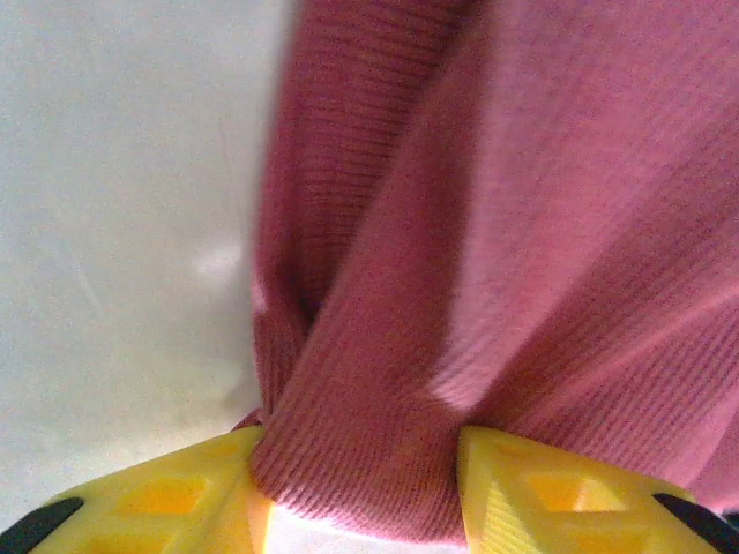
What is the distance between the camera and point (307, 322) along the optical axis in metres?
0.09

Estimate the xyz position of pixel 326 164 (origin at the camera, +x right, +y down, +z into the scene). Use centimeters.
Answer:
(-0.6, -1.8, 7.1)

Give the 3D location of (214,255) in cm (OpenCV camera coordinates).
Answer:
(-2.4, -0.4, 7.3)

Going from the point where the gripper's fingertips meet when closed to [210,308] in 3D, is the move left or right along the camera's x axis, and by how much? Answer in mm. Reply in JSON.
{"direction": "left", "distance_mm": 27}

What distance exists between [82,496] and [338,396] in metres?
0.04

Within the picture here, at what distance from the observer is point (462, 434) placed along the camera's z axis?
0.286 ft

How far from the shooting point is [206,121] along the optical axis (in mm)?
61

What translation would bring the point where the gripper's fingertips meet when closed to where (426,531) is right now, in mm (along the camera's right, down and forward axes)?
(12, 17, 0)

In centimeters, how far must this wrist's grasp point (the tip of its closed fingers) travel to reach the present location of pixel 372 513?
1.2

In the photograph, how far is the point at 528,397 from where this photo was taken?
3.34 inches

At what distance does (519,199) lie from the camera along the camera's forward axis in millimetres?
68

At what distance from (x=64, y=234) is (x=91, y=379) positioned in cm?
2.8

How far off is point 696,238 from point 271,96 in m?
0.07

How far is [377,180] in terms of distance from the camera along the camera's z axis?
0.07 metres

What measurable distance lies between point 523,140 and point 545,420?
0.174 ft

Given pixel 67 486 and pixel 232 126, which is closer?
pixel 232 126

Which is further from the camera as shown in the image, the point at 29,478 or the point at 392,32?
the point at 29,478

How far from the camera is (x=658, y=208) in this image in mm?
73

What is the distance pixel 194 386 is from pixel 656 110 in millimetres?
91

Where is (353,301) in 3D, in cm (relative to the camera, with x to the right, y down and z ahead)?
(-0.1, 0.4, 7.6)

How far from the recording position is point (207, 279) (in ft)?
0.24

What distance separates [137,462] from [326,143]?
75 millimetres

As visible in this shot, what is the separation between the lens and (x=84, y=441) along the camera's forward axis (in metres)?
0.09
